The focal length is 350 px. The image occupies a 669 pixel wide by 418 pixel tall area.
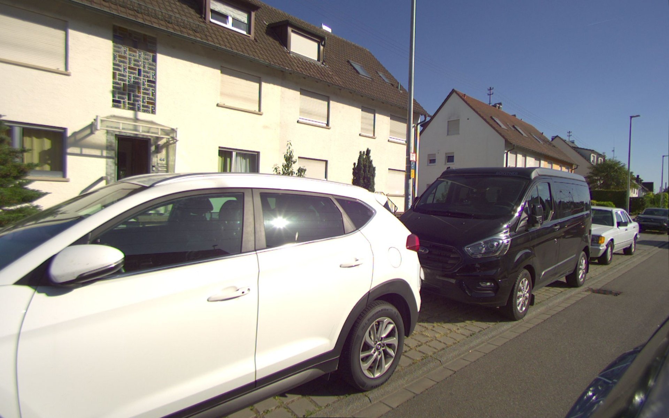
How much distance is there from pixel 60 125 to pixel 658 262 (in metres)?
16.3

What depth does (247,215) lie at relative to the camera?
2166mm

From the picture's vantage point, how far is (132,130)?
9.27 m

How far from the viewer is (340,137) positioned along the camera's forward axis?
1537 cm

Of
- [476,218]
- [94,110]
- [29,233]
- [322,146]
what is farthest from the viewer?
[322,146]

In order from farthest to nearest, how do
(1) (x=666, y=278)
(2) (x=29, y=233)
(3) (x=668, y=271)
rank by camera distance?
(3) (x=668, y=271) → (1) (x=666, y=278) → (2) (x=29, y=233)

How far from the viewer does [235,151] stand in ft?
40.4

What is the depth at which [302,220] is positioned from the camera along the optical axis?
8.18ft

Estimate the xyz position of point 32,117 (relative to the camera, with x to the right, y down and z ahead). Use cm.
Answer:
(-745, -212, 867)

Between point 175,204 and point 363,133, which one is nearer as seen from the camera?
point 175,204

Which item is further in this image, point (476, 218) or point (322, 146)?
point (322, 146)

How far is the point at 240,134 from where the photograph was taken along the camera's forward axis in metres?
12.3

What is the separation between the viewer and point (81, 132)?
9.32m

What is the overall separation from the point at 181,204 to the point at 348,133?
14.2 meters

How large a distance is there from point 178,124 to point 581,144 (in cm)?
5436

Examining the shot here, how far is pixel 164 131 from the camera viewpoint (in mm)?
10626

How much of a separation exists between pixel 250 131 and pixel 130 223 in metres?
11.2

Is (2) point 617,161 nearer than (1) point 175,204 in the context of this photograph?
No

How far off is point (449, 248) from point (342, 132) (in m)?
11.6

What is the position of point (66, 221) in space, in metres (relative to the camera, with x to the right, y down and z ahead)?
(-1.34, 0.08, 1.75)

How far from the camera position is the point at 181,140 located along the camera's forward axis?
1101 centimetres

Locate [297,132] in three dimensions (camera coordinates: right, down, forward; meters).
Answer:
(-1.31, -2.81, 13.85)

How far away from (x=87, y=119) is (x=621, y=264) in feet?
47.4
